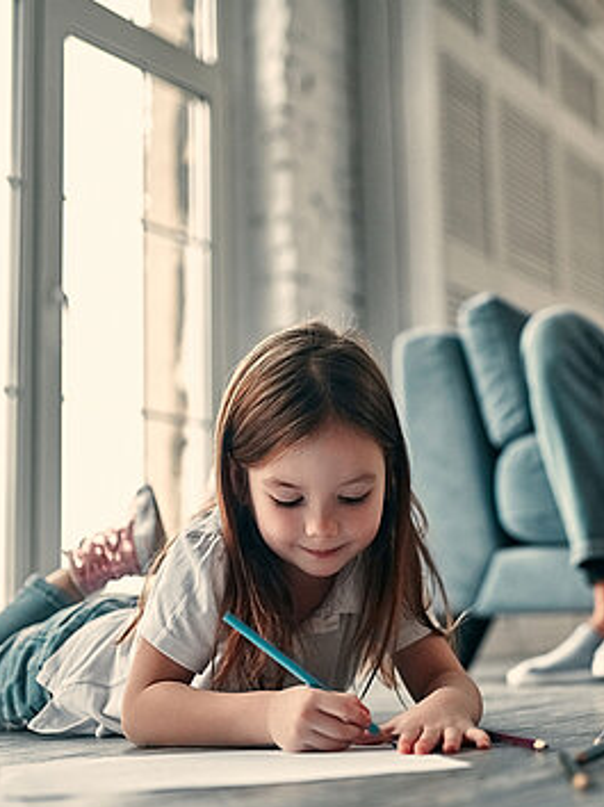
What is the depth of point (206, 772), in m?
0.963
